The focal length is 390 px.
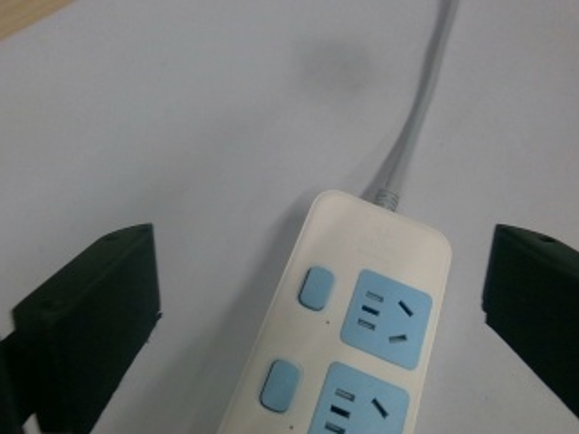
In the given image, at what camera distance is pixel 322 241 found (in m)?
0.182

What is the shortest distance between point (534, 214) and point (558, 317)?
0.613 ft

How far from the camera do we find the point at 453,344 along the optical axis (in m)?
0.198

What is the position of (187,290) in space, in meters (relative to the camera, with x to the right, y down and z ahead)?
(-0.051, 0.037, 0.196)

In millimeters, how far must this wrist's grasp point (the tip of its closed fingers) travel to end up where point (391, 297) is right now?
76

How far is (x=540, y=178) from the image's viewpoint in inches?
9.64

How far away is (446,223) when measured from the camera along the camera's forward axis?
225mm

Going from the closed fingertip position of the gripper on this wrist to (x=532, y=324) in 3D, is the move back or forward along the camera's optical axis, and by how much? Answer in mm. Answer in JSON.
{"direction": "back", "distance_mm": 32}

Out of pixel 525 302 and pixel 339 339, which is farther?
pixel 339 339

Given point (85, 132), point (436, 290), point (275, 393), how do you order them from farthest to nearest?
point (85, 132)
point (436, 290)
point (275, 393)

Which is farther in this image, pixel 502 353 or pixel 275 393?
pixel 502 353

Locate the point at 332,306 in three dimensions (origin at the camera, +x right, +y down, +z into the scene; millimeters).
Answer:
(18, 39, 170)

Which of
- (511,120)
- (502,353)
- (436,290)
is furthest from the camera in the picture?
(511,120)

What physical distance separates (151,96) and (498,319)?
0.222m

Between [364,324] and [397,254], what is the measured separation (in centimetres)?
3.7

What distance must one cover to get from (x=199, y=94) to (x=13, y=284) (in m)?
0.145

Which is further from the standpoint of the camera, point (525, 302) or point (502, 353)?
point (502, 353)

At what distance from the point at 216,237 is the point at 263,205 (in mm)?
32

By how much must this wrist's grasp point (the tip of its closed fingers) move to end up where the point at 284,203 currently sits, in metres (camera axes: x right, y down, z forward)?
(-0.011, -0.015, 0.107)

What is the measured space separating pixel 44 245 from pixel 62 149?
0.057 metres

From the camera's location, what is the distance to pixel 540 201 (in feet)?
0.781

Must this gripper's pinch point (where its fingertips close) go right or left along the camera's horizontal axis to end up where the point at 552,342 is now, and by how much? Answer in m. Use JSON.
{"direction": "right", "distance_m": 0.043}

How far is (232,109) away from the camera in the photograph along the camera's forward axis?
24.1 cm

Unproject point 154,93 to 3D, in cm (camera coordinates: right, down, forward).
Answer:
(-8.3, -7.6, 24.0)

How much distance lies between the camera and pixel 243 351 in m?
0.188

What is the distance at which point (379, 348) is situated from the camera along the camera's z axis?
165 millimetres

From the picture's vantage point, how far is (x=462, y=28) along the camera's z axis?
0.292m
